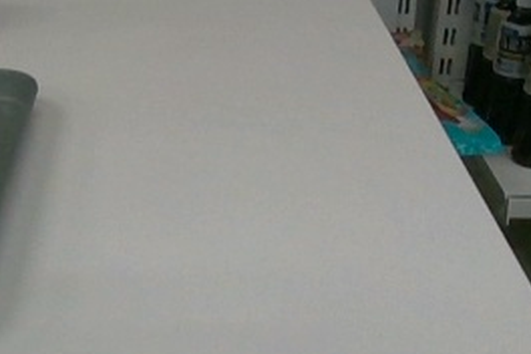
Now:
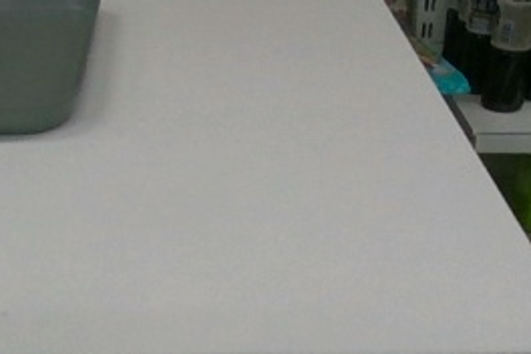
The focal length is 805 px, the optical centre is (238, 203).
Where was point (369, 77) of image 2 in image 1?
[408, 223]
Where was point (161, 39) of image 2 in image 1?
[118, 149]
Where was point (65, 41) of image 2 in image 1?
out of view
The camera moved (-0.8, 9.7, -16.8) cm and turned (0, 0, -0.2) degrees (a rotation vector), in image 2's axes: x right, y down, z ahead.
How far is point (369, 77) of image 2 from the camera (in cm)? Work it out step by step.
Same point in image 1: (408, 223)
Lens distortion: small
Without the rotation = (408, 223) rotated by (0, 0, 0.2) degrees = (408, 224)
Parallax in y = 224 - 77 = 147 px
Pixels from centre = 224 - 203 = 21 px
Depth = (focal length × move down - pixels from centre × move ahead) / parallax = (805 × 9.7 - 21 × (-16.8)) / 147 = (7808.5 - (-352.8)) / 147 = 8161.3 / 147 = 55.5 cm
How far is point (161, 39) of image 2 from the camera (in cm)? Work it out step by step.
Same point in image 1: (118, 149)
Lens distortion: small
Without the rotation = (118, 149) rotated by (0, 0, 0.2) degrees = (118, 149)
Parallax in y = 149 - 39 = 110 px
Pixels from centre = 149 - 203 = -54 px
Depth = (focal length × move down - pixels from centre × move ahead) / parallax = (805 × 9.7 - (-54) × (-16.8)) / 110 = (7808.5 - 907.2) / 110 = 6901.3 / 110 = 62.7 cm
